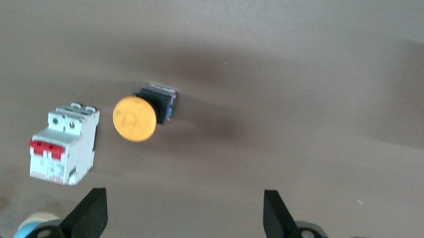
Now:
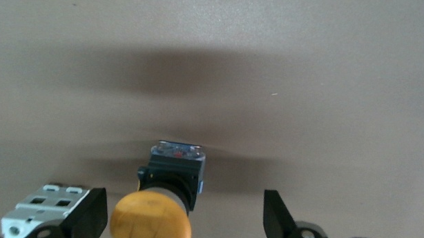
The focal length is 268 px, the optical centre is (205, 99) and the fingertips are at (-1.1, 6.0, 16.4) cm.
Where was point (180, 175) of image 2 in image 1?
[156, 99]
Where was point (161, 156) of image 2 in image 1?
[148, 90]
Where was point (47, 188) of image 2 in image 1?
[73, 105]
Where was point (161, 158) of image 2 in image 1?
[148, 91]
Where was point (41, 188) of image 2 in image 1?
[69, 104]
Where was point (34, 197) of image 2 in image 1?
[66, 107]
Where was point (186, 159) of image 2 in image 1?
[163, 94]
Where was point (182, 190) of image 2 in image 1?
[156, 105]
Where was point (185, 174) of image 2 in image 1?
[160, 100]
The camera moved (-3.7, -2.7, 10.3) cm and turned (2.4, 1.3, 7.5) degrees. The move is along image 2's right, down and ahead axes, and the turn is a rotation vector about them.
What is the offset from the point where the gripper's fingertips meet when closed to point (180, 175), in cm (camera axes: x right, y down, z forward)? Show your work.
Match in image 1: (156, 99)
Lens distortion: small
Without the rotation = (156, 99) rotated by (-2.4, -1.3, -7.5) degrees = (151, 117)
Parallax in y = 117 − 175 = -58 px
Pixels from centre = 117 − 99 = 18 px
Depth = (focal length × move down − pixels from centre × move ahead) ÷ parallax = (268 × (-2.7) − 18 × 10.3) ÷ (-58) = (-723.6 − 185.4) ÷ (-58) = -909 ÷ (-58) = 15.7 cm
Right of the camera = (x − centre x) × depth ÷ focal length = (180 − 205) × 15.7 ÷ 268 = -1.5 cm
Down from the camera = (y − centre y) × depth ÷ focal length = (175 − 99) × 15.7 ÷ 268 = 4.5 cm
From the fingertips = (right, down, depth) − fingertips = (-1.5, 4.5, 15.7) − (-1.1, 6.0, 16.4) = (-0.4, -1.5, -0.7) cm
Between the fingers? maybe
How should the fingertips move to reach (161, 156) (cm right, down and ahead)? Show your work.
Match in image 1: (148, 90)
Lens distortion: small
Without the rotation = (148, 90) rotated by (-2.4, -1.3, -7.5) degrees = (142, 109)
Parallax in y = 109 − 156 = -47 px
Pixels from centre = 109 − 99 = 10 px
Depth = (focal length × move down − pixels from centre × move ahead) ÷ parallax = (268 × (-2.7) − 10 × 10.3) ÷ (-47) = (-723.6 − 103) ÷ (-47) = -826.6 ÷ (-47) = 17.6 cm
Right of the camera = (x − centre x) × depth ÷ focal length = (161 − 205) × 17.6 ÷ 268 = -2.9 cm
Down from the camera = (y − centre y) × depth ÷ focal length = (156 − 99) × 17.6 ÷ 268 = 3.7 cm
From the fingertips = (right, down, depth) − fingertips = (-2.9, 3.7, 17.6) − (-1.1, 6.0, 16.4) = (-1.8, -2.3, 1.2) cm
Between the fingers? no
